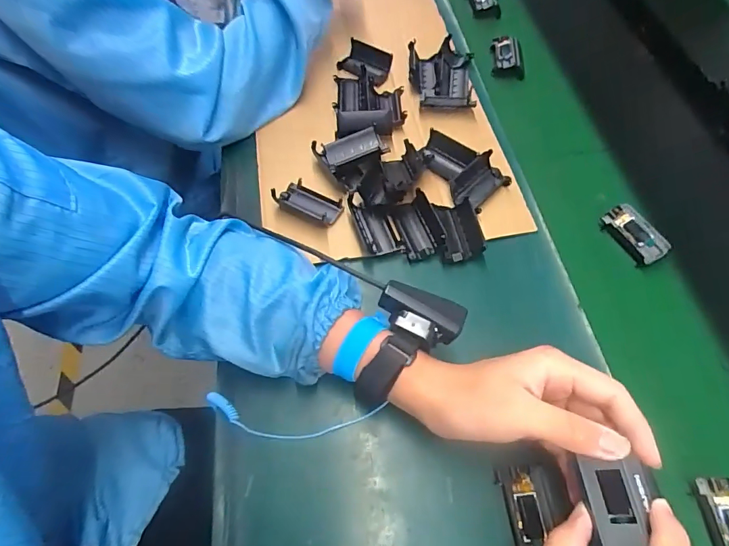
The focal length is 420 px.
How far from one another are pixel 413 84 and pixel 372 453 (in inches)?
18.14

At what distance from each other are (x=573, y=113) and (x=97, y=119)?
63.9cm

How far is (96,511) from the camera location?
1.441 feet

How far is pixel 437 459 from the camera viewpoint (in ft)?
1.162

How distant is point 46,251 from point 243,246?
142 millimetres

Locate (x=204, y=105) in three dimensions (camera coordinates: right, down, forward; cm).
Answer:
(-17.9, -18.7, 47.3)

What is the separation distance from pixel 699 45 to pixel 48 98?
107.5 cm

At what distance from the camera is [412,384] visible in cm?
31.2

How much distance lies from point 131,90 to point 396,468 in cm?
45.7

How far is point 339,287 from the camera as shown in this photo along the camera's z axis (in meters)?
0.361

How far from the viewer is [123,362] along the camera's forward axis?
3.737 feet

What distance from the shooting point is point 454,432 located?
29.5cm

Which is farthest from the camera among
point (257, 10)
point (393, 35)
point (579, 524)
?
point (393, 35)

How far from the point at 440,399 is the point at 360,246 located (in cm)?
21.4

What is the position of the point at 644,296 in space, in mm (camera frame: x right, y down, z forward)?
(412, 35, 621)

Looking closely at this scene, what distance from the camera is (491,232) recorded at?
1.534 ft

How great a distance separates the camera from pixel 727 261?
0.547 metres

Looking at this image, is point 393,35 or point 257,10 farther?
point 393,35

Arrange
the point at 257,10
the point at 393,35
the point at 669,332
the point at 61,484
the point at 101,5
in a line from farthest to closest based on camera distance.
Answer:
the point at 393,35, the point at 669,332, the point at 257,10, the point at 61,484, the point at 101,5

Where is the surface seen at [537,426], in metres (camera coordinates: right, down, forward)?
(0.108, 0.096, 0.265)

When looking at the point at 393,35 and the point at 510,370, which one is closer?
the point at 510,370

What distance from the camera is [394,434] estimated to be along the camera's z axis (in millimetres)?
366

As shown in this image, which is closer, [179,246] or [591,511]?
[591,511]
